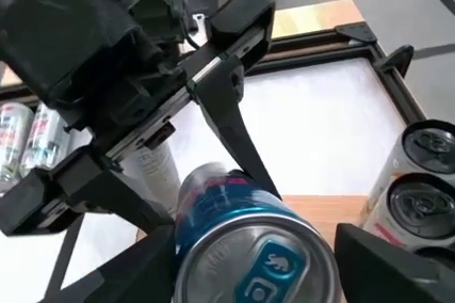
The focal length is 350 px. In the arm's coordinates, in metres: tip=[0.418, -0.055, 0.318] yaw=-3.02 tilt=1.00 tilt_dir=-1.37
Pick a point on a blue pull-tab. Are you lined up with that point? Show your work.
Blue pull-tab: at (263, 287)
Spot straight below the gripper: (256, 246)
Error right in the picture ≈ 0.001 m
Error up in the picture ≈ -0.014 m
Picture right, in the arm's axes = (cos(yaw), sin(yaw)) = (cos(-3.02), sin(-3.02)) = (-0.993, -0.121)
Picture up, in the arm's axes = (-sin(yaw), cos(yaw)) = (0.121, -0.993)
Move = error right × picture right + error up × picture up = 0.001 × (-0.993, -0.121) + (-0.014) × (0.121, -0.993) = (-0.003, 0.014) m
Goal = tip + move = (0.418, -0.055) + (-0.003, 0.014) = (0.415, -0.041) m
Length of the move = √((-0.003)² + 0.014²) = 0.014 m
Lined up (within 0.02 m)? 0.014 < 0.02, so yes
